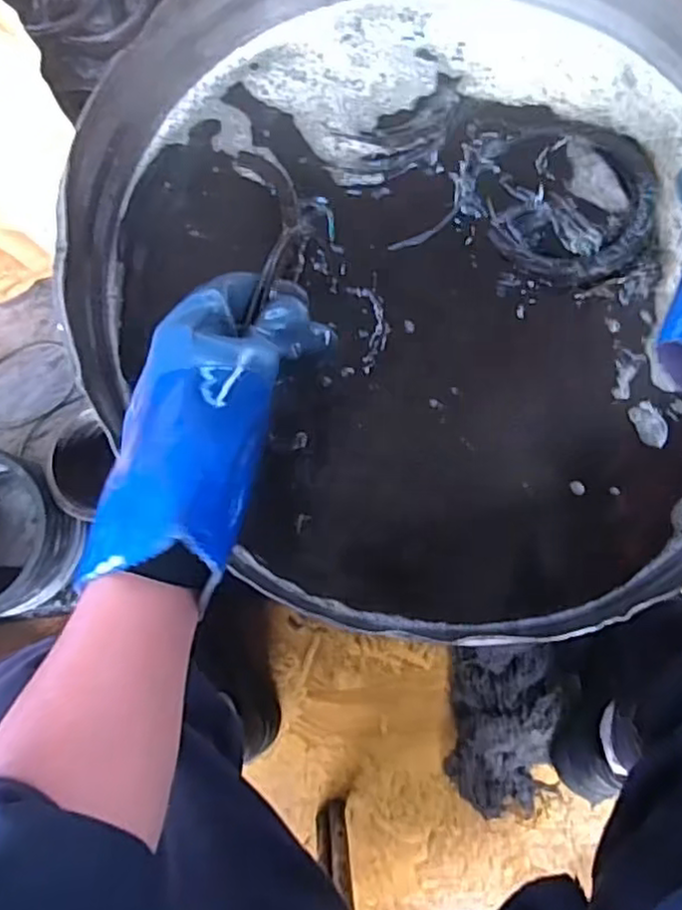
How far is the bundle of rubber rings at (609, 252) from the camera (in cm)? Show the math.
Edge pixels: (576, 122), (576, 289)
Actual size ≈ 14.5 cm
Apparent size = 289 − 122 = 167 px
Focal length ≈ 680 px
Distance from the camera = focal length × actual size ÷ apparent size = 680 × 14.5 ÷ 167 = 59.0 cm
